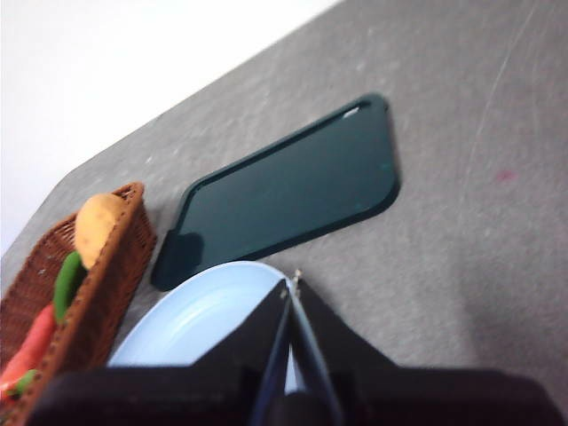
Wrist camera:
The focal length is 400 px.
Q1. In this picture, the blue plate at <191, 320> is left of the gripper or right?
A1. left

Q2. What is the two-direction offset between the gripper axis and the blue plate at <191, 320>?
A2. left by 8.4 centimetres; down by 13.3 centimetres

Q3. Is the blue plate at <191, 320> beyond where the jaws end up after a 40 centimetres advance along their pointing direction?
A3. no

